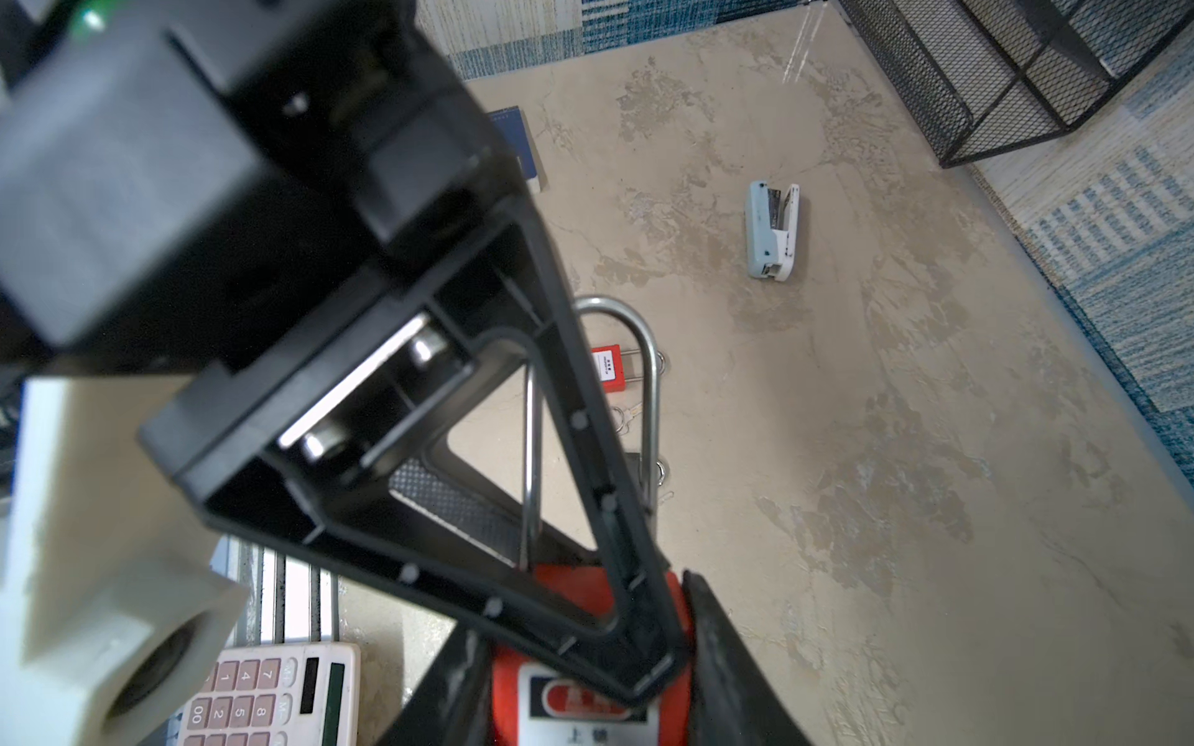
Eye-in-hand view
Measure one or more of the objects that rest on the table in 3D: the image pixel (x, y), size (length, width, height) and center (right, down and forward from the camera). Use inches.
- light blue stapler: [772, 216], [3.8, 1.9, 1.2], [7.0, -5.3, 17.3] in

